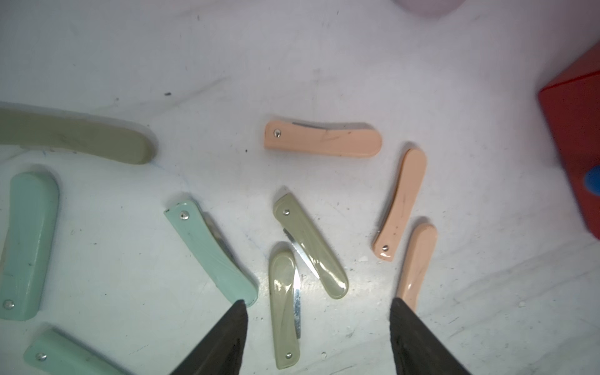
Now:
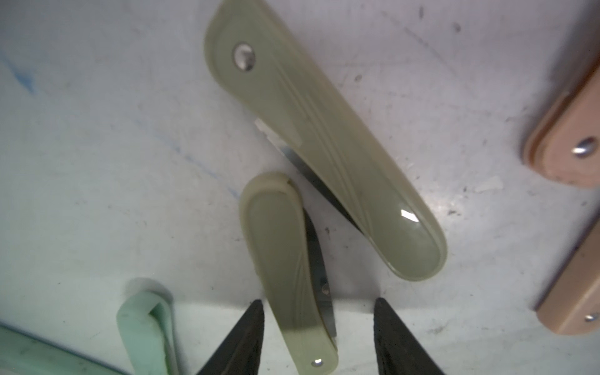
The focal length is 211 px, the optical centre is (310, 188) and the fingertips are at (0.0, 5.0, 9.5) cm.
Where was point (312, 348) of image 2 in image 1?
[287, 345]
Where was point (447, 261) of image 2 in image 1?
[349, 291]
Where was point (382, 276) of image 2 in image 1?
[324, 301]
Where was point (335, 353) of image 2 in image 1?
[298, 351]
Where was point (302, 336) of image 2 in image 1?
[283, 335]
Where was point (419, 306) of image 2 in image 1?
[341, 319]
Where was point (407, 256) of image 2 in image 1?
[334, 287]
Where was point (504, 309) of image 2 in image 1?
[378, 321]
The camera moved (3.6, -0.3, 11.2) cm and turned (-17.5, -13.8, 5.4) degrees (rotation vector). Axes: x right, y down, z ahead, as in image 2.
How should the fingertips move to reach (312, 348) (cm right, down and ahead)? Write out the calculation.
Same point in image 1: (287, 345)
Lens distortion: small
With the camera's turn undone = (287, 345) rotated by (17.5, 13.8, -5.4) degrees = (348, 261)
Shift in y = 261 − 348 = -87 px
Pixels from centre = 261 − 188 = 73 px
Depth = (focal length × move down − pixels from centre × move ahead) / shift = (211 × (-0.3) − 73 × 11.2) / (-87) = (-63.3 − 817.6) / (-87) = -880.9 / (-87) = 10.1 cm
Right of the camera ≈ 0.1 cm
Down from the camera ≈ 7.2 cm
Offset = (right, down, depth) − fingertips = (0.1, 7.2, 10.1) − (0.0, 5.0, 9.5) = (0.1, 2.2, 0.6) cm
Between the fingers? no
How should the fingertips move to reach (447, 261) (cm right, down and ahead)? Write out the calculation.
Same point in image 1: (349, 291)
Lens distortion: small, but non-square pixels can throw off triangulation
Depth ≈ 8.4 cm
Right of the camera ≈ 5.5 cm
Down from the camera ≈ 2.7 cm
Offset = (right, down, depth) − fingertips = (5.5, 2.7, 8.4) − (0.0, 5.0, 9.5) = (5.5, -2.3, -1.1) cm
Between the fingers? no
